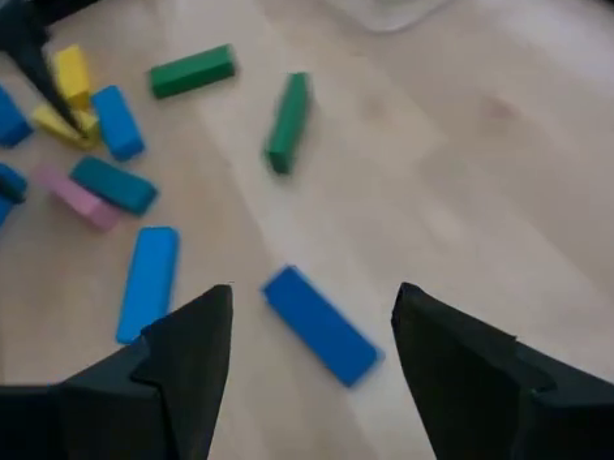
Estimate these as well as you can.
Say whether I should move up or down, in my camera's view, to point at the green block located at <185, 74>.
up
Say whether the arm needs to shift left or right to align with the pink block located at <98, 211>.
left
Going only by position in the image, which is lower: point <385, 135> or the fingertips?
the fingertips
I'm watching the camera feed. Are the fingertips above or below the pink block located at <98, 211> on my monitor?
below
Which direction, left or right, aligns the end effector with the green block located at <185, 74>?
left
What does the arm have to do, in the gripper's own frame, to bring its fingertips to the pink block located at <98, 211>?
5.3 inches to the left, 1.4 inches down and 7.1 inches forward
